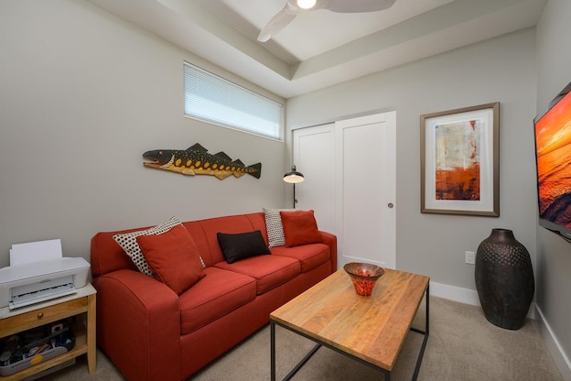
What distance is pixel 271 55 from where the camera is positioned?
297 centimetres

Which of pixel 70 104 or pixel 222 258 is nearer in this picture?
pixel 70 104

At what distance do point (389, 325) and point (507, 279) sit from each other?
1441 millimetres

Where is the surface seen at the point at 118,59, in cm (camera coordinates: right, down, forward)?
(-143, -112, 208)

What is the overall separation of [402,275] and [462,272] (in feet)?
3.53

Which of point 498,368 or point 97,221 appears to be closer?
point 498,368

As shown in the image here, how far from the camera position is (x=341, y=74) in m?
3.09

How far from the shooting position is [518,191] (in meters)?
2.21

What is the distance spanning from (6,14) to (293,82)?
2.62m

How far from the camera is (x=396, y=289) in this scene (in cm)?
163

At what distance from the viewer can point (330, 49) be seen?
2919mm

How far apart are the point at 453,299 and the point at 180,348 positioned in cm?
261

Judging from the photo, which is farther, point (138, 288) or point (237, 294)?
point (237, 294)

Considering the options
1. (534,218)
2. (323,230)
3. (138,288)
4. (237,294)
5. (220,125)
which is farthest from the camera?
(323,230)

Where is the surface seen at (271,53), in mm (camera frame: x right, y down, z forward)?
(-173, -1684, 2968)

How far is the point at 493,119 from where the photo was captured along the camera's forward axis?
7.56 feet

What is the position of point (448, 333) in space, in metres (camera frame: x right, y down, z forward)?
(1.31, 1.15, 1.91)

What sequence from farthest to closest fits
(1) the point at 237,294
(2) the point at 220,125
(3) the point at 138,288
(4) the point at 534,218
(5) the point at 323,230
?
1. (5) the point at 323,230
2. (2) the point at 220,125
3. (4) the point at 534,218
4. (1) the point at 237,294
5. (3) the point at 138,288

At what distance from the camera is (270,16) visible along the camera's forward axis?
2.40 m

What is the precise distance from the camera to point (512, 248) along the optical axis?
1.93m

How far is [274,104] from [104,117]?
2.32m

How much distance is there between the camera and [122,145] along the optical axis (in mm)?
2089

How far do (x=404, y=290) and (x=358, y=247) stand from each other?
5.38 feet
